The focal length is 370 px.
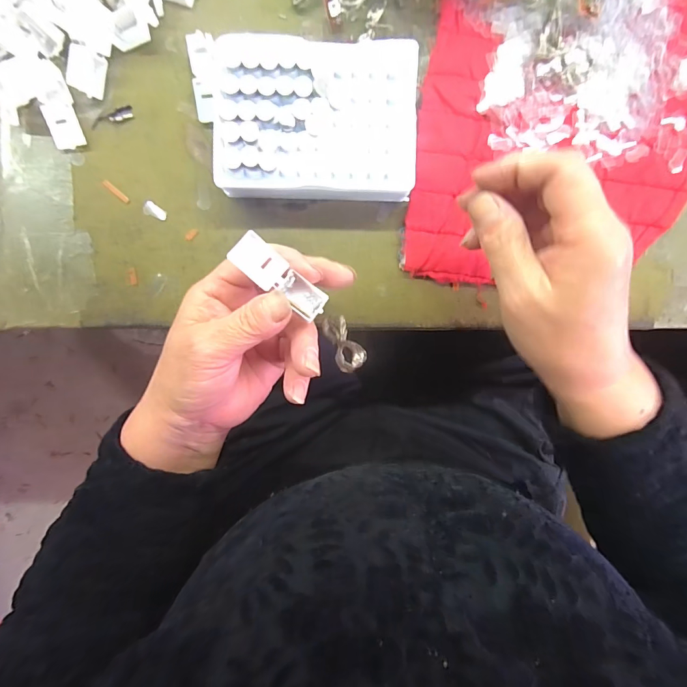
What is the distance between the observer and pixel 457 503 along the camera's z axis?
0.642ft

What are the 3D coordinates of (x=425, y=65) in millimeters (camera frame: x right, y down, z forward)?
(58, -198, 266)

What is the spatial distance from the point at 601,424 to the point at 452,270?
0.135 m

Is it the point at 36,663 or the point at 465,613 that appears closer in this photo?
the point at 465,613

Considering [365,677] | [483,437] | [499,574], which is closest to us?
[365,677]

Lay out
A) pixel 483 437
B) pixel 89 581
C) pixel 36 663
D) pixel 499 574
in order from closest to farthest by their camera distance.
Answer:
pixel 499 574
pixel 36 663
pixel 89 581
pixel 483 437

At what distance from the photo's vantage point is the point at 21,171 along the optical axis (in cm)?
27.5

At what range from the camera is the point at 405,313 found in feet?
0.921

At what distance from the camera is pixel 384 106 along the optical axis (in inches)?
9.71

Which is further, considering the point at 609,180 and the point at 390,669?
the point at 609,180

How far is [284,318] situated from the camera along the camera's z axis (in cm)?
19.6

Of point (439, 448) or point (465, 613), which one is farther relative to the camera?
point (439, 448)

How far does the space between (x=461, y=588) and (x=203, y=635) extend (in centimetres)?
11.0

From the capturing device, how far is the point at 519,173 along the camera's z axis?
17.9 cm

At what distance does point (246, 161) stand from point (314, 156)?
4.4 cm

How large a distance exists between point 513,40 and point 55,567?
47.9cm

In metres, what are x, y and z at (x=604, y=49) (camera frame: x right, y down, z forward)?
(0.185, -0.208, 0.265)

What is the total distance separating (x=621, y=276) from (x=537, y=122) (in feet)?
0.538

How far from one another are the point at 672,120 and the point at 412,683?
38.3cm

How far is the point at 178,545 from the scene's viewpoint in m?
0.271

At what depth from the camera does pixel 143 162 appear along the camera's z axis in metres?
0.277

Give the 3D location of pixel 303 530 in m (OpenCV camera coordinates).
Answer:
(-0.019, 0.090, 0.179)

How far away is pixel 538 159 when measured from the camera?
171mm
